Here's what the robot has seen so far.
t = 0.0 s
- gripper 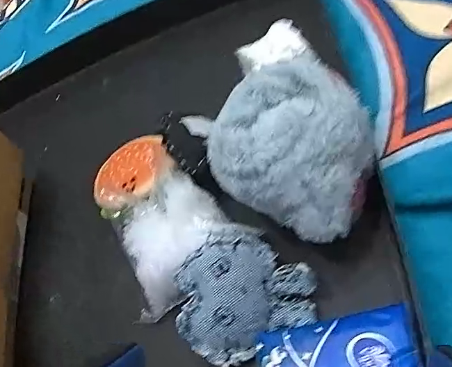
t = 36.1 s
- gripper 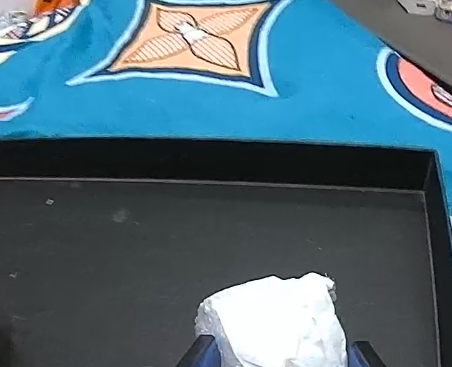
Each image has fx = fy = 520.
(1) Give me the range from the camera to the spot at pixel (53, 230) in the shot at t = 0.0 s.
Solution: 35.3 centimeters.
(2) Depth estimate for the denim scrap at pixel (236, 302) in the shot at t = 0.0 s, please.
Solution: 24.1 centimeters.
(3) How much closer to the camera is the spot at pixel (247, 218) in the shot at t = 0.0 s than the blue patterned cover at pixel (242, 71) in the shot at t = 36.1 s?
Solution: 15.0 centimeters.
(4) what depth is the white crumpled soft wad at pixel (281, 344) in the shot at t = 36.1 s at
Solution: 13.0 centimeters.
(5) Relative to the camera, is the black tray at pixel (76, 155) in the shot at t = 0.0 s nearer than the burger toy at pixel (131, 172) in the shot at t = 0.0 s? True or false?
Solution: False.
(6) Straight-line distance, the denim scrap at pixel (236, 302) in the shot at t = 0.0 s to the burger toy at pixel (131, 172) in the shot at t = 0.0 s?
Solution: 10.8 centimeters.
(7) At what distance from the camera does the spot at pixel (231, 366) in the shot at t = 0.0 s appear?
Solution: 24.2 centimeters.
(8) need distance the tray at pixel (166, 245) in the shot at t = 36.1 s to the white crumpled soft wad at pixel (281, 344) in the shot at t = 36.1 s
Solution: 17.5 centimeters.
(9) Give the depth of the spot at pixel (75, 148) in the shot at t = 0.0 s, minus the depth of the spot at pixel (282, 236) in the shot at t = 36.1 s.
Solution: 10.3 centimeters.
